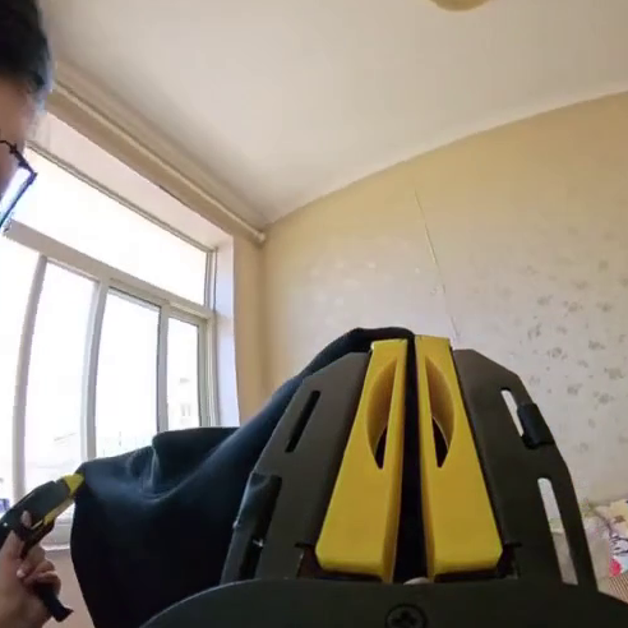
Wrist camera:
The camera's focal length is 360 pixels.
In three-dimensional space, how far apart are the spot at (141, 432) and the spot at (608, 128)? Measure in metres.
3.932 m
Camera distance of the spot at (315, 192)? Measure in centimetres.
331.2 cm
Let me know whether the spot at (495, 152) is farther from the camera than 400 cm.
no
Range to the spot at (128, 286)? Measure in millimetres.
2612 mm
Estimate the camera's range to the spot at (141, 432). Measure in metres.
2.284 m
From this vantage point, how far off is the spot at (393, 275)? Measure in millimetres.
2628 mm
